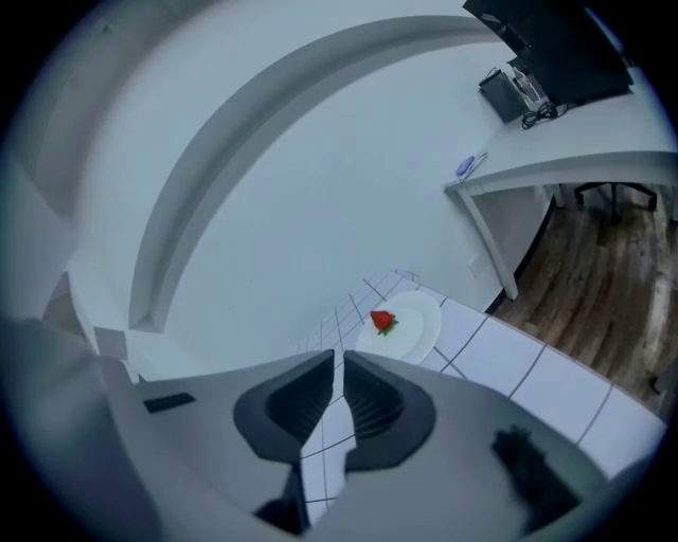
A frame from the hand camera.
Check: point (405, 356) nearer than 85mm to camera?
Nope.

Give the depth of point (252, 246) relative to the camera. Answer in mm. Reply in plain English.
That's 529mm.

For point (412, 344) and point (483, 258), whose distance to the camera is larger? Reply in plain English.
Point (483, 258) is further.

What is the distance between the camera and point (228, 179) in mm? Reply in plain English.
Depth: 470mm.

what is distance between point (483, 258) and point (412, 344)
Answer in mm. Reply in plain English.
About 702mm.

